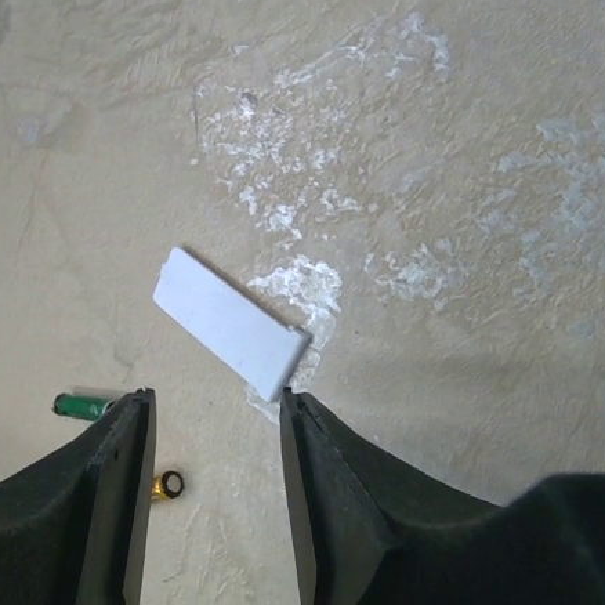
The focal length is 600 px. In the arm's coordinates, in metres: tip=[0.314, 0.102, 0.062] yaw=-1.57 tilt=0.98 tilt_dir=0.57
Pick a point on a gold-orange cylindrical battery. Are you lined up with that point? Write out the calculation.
Gold-orange cylindrical battery: at (169, 484)
Where the gripper would land, going straight down: (320, 361)
Error right in the picture ~ -0.060 m
Error up in the picture ~ -0.051 m
Picture right, in the arm's axes = (cos(yaw), sin(yaw)) = (cos(-1.57), sin(-1.57)) = (0.001, -1.000)
Picture up, in the arm's axes = (-sin(yaw), cos(yaw)) = (1.000, 0.001)
Move = error right * picture right + error up * picture up = -0.060 * (0.001, -1.000) + (-0.051) * (1.000, 0.001) = (-0.051, 0.060) m
Goal = tip + move = (0.314, 0.102) + (-0.051, 0.060) = (0.263, 0.162) m
Length of the move = sqrt((-0.051)**2 + 0.060**2) = 0.079 m
Lined up (within 0.02 m)? 0.079 >= 0.02, so no
